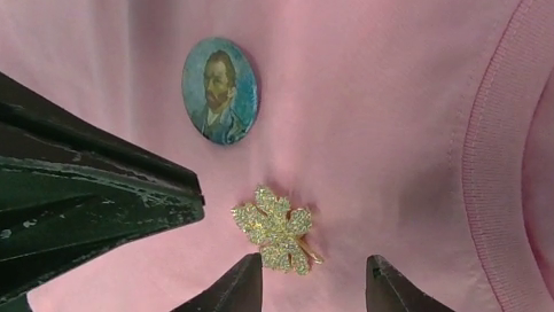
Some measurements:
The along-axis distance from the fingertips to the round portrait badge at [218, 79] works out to 3 inches.
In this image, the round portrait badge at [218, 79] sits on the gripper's left.
